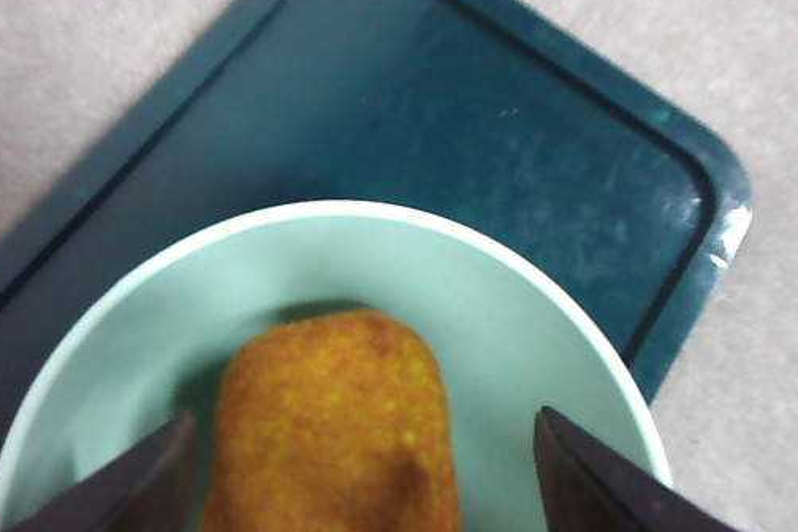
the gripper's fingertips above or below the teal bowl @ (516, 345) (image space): Below
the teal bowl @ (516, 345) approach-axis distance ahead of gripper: 38 mm
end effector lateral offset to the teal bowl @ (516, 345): Right by 32 mm
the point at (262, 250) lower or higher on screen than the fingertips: Higher
